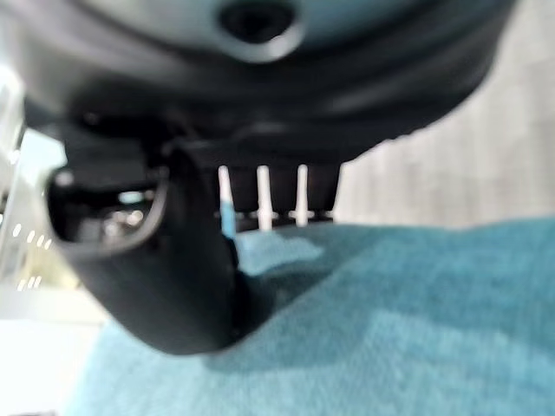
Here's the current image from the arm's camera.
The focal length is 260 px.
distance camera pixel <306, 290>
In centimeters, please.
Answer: 9.3 cm from the camera.
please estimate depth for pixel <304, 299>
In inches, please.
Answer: Pixel <304, 299> sits about 3.6 in away.
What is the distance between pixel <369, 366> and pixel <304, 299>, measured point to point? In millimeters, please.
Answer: The distance is about 28 mm.
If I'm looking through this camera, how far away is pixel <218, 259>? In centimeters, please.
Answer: Close to 7.3 cm.
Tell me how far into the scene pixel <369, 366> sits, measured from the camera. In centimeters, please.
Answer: The camera is 7.4 cm from pixel <369, 366>.
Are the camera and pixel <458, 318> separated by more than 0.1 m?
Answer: No
